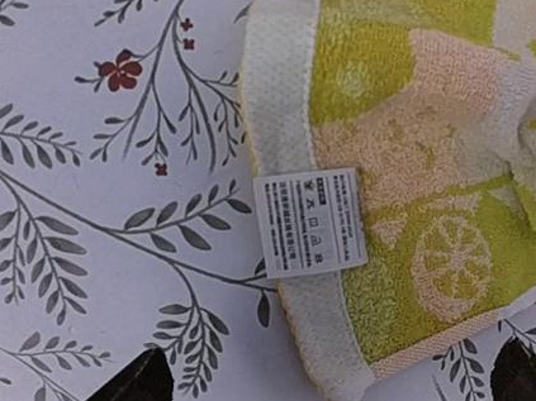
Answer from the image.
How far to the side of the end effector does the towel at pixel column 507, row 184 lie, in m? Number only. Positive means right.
0.07

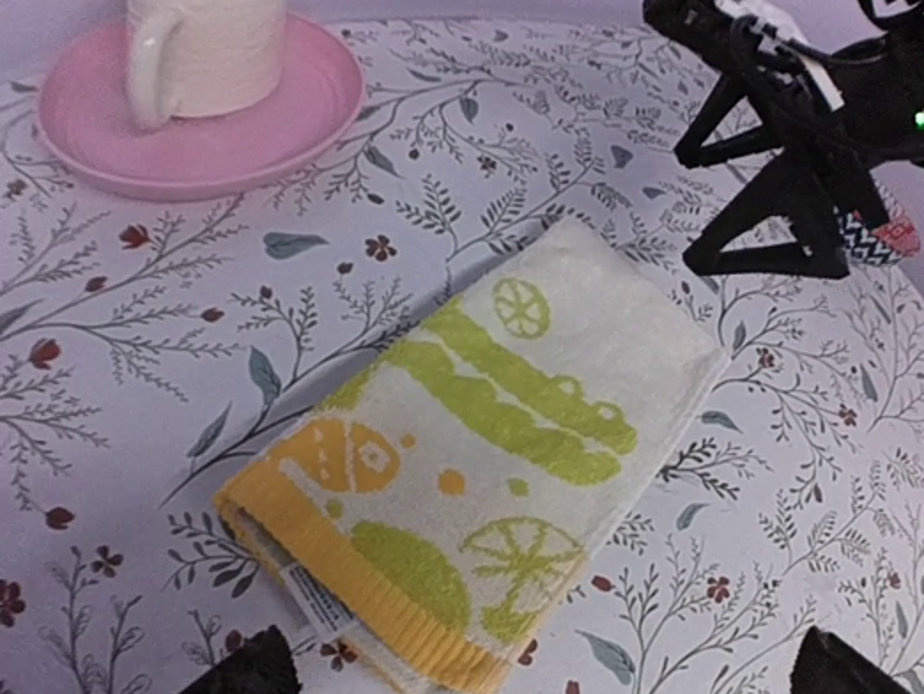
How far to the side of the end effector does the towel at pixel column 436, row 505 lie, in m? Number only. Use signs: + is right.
-0.04

